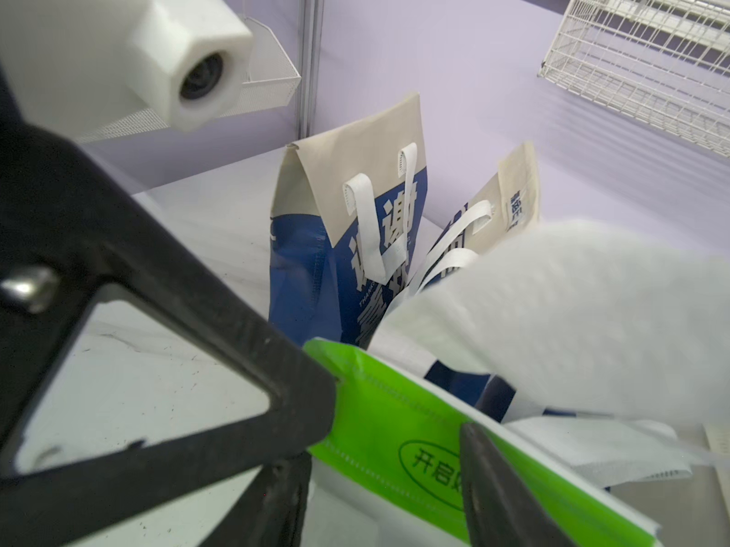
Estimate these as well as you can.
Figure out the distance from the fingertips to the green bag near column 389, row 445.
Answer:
0.3 centimetres
